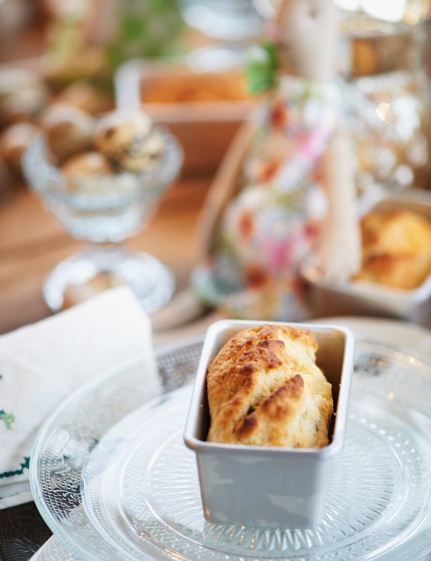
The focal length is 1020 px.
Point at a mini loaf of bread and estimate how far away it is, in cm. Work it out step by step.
Position in the image: (269, 390)
Endpoints: (220, 351), (328, 438)
Apparent size = √((328 − 220)² + (438 − 351)²) = 139 px
True size ≈ 6.2 cm
Depth = focal length × true size ÷ apparent size = 1020 × 6.2 ÷ 139 = 45.5 cm
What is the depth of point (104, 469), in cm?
48.5
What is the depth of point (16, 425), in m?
0.505
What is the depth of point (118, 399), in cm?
52.4
